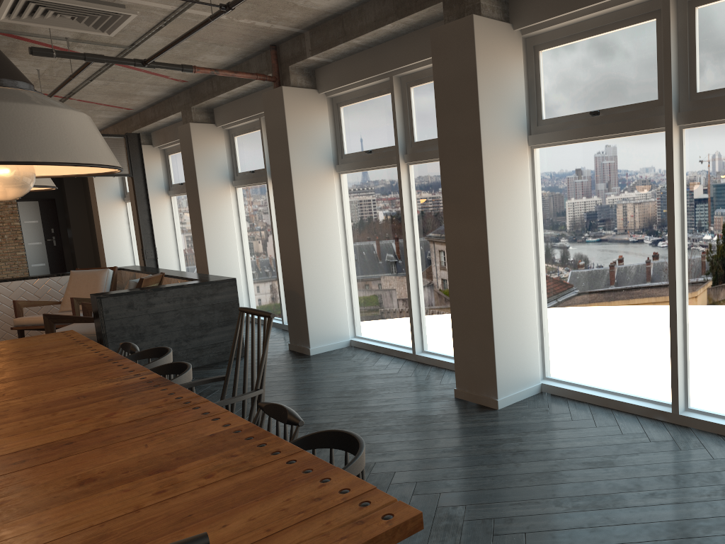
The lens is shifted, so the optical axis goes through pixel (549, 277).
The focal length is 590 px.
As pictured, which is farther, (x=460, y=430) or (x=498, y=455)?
(x=460, y=430)

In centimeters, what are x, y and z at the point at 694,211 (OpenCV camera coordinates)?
(87, -40, 356)

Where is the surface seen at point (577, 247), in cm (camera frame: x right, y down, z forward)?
(20, -22, 420)

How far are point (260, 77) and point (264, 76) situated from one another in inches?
1.9

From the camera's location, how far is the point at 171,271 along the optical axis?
7142 mm

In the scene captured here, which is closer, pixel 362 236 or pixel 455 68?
pixel 455 68

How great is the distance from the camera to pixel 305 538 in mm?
1219

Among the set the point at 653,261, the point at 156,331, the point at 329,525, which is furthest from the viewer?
the point at 156,331

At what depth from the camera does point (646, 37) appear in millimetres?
3642

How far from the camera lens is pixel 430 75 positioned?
16.5 ft

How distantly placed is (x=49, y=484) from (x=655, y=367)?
10.2 feet

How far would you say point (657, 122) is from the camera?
3601mm

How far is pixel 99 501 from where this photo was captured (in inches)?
56.1

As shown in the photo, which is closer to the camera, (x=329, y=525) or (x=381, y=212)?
(x=329, y=525)

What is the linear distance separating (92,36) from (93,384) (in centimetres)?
437

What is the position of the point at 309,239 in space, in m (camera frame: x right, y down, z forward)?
(-2.43, -0.39, 5.96)

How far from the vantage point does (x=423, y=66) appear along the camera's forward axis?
4.93 m

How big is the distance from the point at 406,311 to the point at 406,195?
1.13 m

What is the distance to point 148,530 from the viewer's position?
4.22ft

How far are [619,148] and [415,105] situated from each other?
7.44 ft

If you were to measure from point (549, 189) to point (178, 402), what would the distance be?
9.09 ft

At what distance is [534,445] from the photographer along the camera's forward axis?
3.52 meters

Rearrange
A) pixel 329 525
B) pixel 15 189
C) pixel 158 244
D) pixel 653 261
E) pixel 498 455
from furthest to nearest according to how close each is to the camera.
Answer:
pixel 158 244
pixel 653 261
pixel 498 455
pixel 329 525
pixel 15 189
